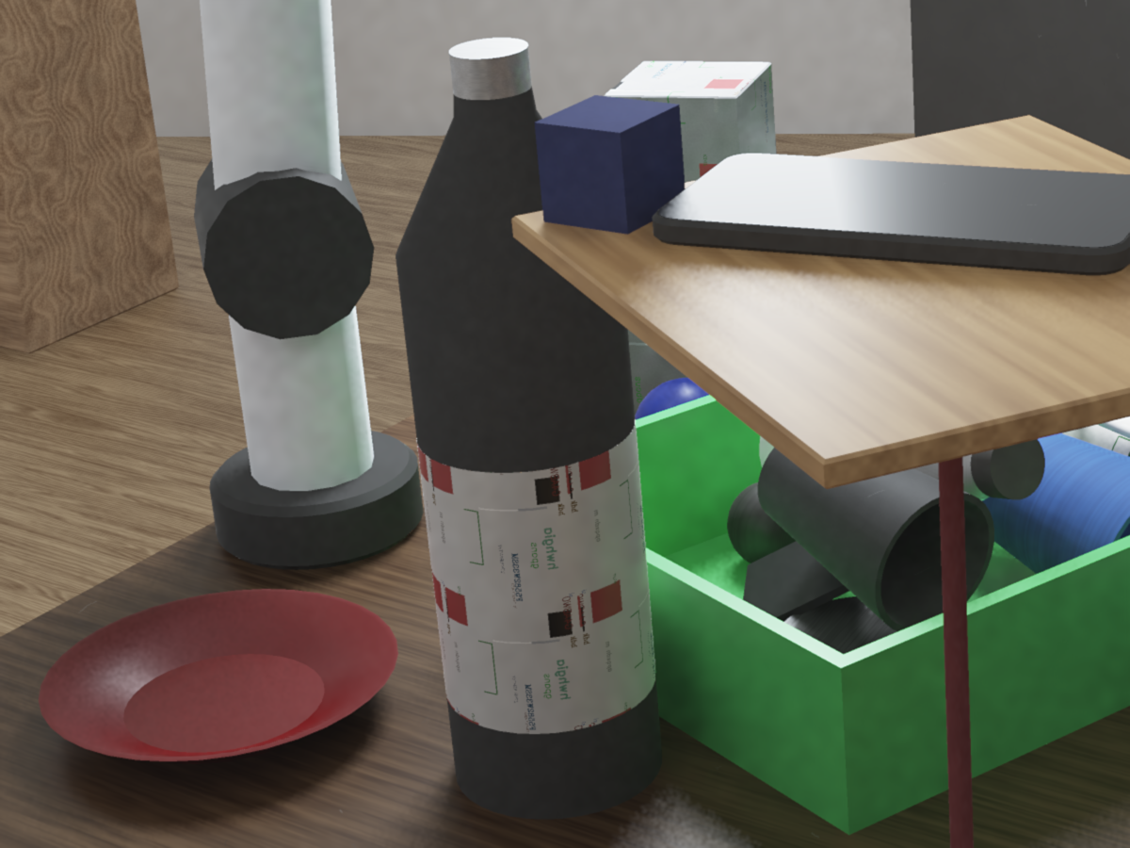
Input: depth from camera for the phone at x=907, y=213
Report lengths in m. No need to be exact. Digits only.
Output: 0.75
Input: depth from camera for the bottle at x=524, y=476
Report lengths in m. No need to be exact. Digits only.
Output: 0.99
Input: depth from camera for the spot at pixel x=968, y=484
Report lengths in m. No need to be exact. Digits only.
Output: 1.09
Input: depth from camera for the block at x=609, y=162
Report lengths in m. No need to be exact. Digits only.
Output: 0.78
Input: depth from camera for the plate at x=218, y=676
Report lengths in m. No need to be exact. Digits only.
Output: 1.18
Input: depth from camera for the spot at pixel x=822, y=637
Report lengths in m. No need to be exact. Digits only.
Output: 1.09
